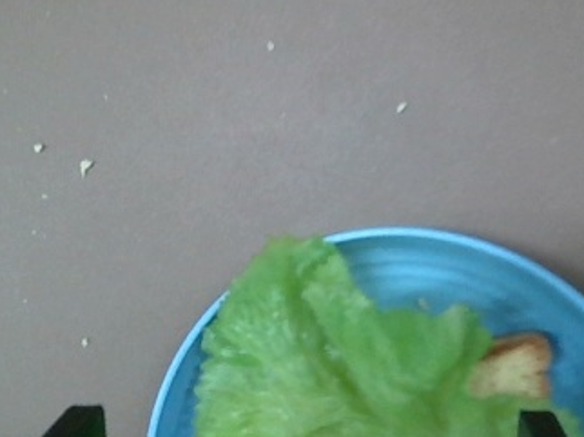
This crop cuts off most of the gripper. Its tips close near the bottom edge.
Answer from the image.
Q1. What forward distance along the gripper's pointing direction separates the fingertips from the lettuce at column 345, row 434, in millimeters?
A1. 80 mm.

